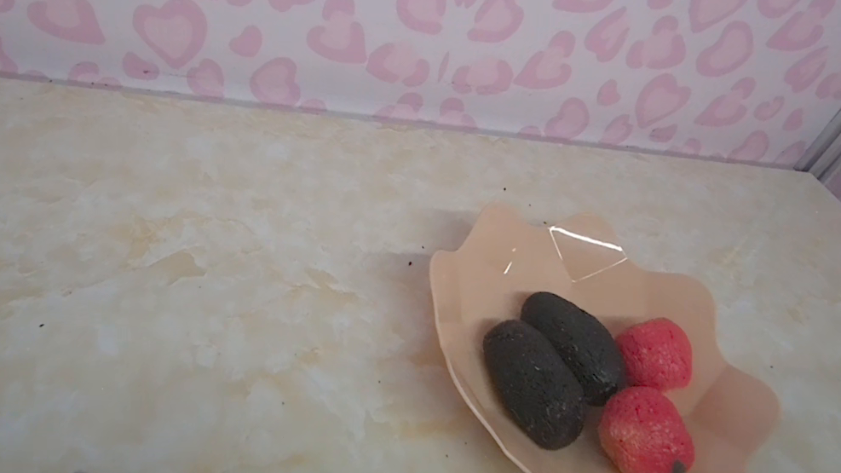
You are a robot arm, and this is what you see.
Do you know how wide the grape-side avocado located at (538, 388) is (centimeters)? -> about 4.9 cm
Estimate how far from the lens the fruit bowl located at (515, 256) is. [centimeters] -> about 49.3 cm
